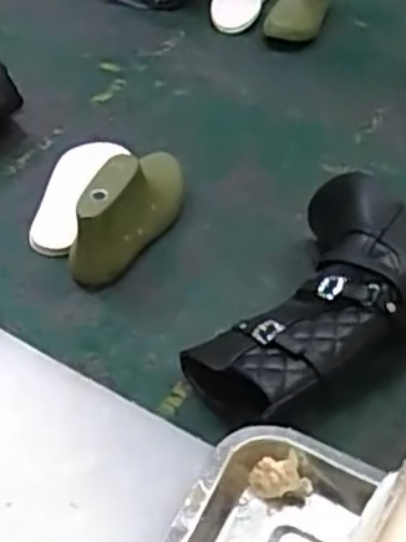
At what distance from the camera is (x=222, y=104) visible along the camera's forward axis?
87.0 cm

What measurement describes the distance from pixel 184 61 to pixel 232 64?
57 mm

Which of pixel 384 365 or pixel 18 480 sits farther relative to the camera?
pixel 384 365

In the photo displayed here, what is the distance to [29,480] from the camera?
44.4cm

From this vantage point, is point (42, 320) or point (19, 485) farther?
point (42, 320)

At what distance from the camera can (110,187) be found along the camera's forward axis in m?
0.614

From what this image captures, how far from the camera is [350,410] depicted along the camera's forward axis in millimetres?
587

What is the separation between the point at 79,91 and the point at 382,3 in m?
0.488

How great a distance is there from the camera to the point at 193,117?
0.867m

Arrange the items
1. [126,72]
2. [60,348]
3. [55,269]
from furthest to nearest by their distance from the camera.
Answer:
[126,72], [55,269], [60,348]

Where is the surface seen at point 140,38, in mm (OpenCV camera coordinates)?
(-82, -297, 976)

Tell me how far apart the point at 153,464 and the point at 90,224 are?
21.5 centimetres

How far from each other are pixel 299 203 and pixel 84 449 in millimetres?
387

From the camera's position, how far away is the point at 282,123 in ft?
2.808

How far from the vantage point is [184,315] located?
0.636 meters

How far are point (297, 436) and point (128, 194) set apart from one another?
0.259 m

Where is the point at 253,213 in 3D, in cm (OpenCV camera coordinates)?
(4.7, -5.5, 73.8)

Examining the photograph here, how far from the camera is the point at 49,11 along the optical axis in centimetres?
101.9

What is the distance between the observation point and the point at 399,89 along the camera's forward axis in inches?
37.03

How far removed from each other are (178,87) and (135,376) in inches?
17.21

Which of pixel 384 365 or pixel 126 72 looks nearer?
pixel 384 365

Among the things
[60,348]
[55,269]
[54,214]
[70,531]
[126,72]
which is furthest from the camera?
[126,72]

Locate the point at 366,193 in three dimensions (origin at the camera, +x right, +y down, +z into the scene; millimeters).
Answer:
(125, -59, 603)
